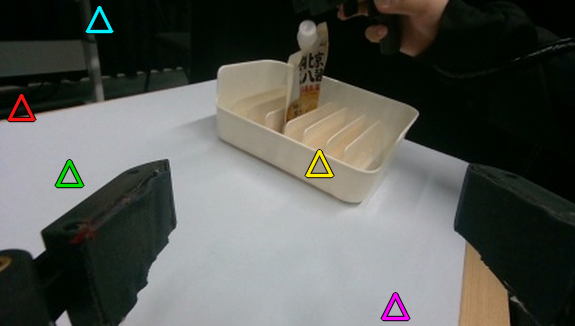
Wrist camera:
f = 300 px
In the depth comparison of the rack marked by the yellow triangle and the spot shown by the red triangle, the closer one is the rack marked by the yellow triangle.
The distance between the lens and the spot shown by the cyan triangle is 192.7 cm.
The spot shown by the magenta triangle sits 22.7 cm from the camera.
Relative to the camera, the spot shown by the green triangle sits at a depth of 28.6 cm.
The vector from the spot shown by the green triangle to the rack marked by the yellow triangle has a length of 24.9 cm.
